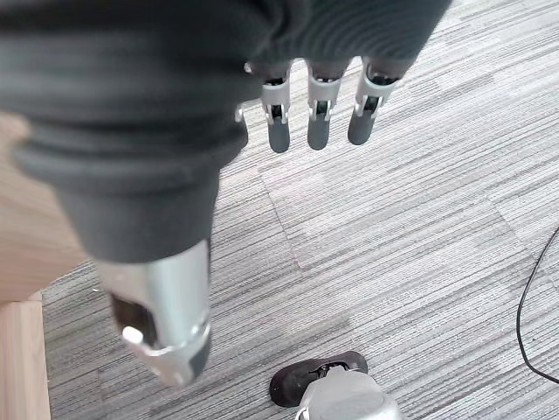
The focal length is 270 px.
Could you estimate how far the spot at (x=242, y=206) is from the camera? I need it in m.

0.629

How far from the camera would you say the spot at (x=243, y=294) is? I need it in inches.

22.4

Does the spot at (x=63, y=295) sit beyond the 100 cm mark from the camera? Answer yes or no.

no

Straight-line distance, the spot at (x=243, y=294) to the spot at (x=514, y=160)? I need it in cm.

64.9

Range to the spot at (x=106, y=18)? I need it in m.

0.042

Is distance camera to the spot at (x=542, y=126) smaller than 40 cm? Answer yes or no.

no

